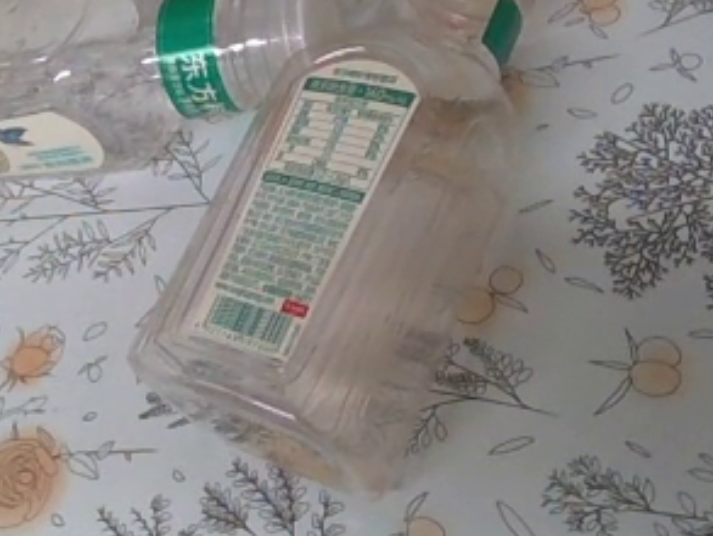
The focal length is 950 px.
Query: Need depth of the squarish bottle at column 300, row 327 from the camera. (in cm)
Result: 20.0 cm
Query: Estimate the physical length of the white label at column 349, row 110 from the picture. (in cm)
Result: 7.6 cm
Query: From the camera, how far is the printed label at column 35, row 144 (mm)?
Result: 301 mm
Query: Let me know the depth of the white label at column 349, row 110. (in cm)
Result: 22.5 cm
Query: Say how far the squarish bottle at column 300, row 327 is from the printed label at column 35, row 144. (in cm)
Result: 13.4 cm
